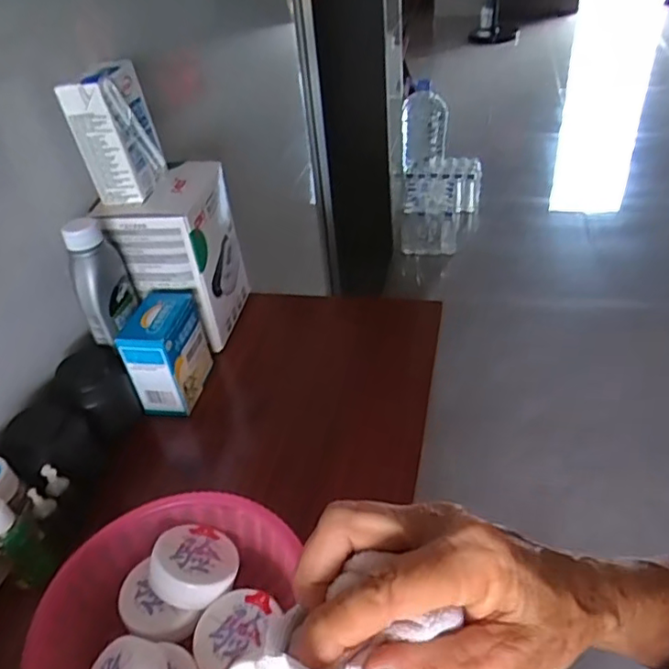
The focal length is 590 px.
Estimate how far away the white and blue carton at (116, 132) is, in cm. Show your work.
Edges: (90, 72), (143, 201)
Actual span ≈ 12.6 cm
Apparent span = √((143 − 90)² + (201 − 72)²) = 139 px
Depth = focal length × actual span ÷ apparent span = 590 × 12.6 ÷ 139 = 53.5 cm
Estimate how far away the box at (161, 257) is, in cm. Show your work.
Edges: (156, 183), (229, 337)
Actual span ≈ 17.6 cm
Apparent span = √((229 − 156)² + (337 − 183)²) = 170 px
Depth = focal length × actual span ÷ apparent span = 590 × 17.6 ÷ 170 = 61.1 cm
